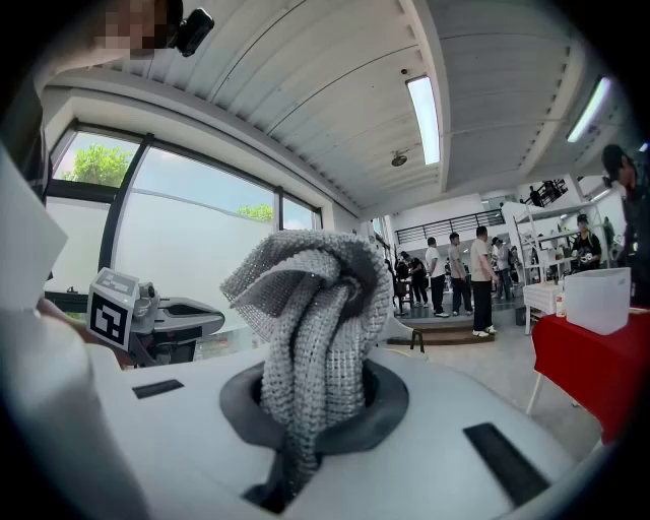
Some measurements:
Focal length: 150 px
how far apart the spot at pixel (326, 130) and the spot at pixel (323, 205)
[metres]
1.27 m

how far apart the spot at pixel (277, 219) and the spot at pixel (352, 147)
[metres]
1.37 m

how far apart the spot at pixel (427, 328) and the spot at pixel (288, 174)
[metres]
3.35 m

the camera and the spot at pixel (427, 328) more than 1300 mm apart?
yes

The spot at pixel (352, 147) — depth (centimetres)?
171 cm

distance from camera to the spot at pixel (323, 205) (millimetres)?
2608 mm

